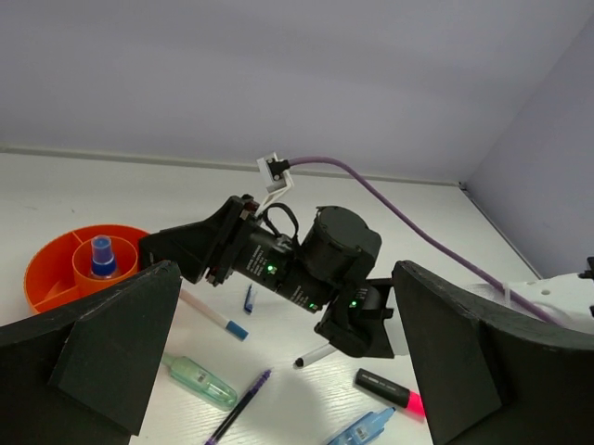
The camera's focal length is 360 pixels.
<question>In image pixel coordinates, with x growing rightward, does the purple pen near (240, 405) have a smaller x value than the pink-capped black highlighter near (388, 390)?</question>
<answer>yes</answer>
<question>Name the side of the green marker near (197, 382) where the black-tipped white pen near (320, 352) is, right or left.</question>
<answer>right</answer>
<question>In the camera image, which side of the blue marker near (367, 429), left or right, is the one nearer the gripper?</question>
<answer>left</answer>
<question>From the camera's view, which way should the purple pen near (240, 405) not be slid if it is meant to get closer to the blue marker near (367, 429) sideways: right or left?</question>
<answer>left</answer>
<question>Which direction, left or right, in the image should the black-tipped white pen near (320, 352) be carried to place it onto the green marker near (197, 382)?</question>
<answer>left</answer>
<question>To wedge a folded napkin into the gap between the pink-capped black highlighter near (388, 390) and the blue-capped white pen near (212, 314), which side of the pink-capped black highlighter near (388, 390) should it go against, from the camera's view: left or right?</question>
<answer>left</answer>
